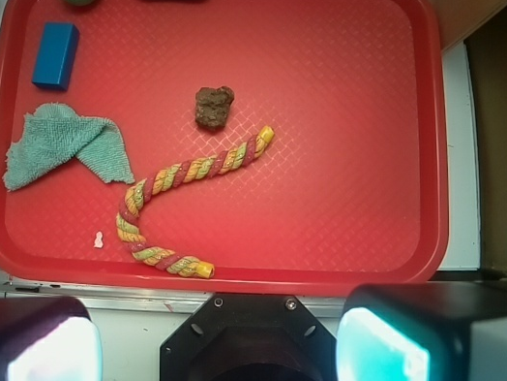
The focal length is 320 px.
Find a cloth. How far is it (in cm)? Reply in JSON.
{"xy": [67, 144], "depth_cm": 27.7}
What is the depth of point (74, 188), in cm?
28.9
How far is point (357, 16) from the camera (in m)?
0.297
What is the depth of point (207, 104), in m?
0.278
